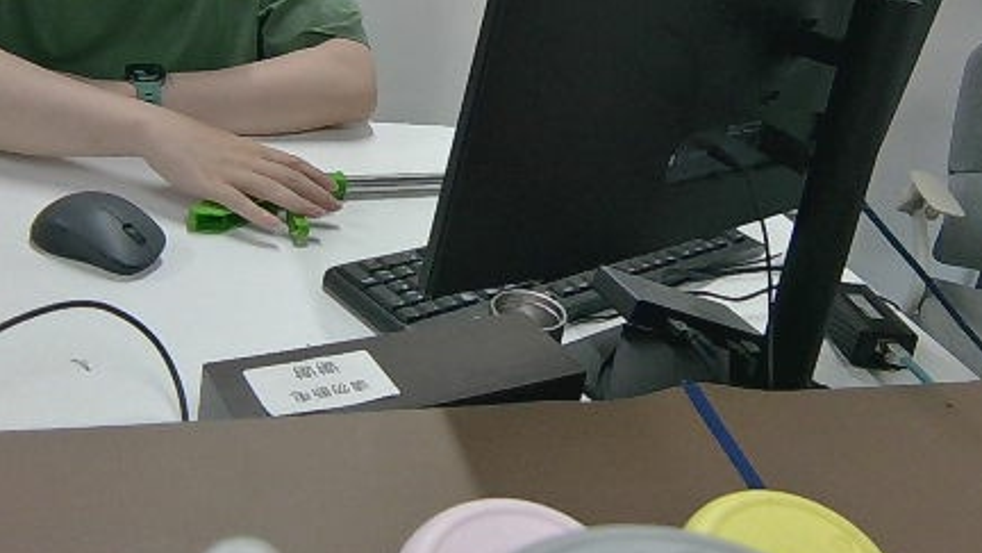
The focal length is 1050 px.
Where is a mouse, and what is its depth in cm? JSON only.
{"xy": [105, 233], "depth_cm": 81.8}
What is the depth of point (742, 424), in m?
0.59
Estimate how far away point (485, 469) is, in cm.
51.5
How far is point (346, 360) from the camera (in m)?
0.64
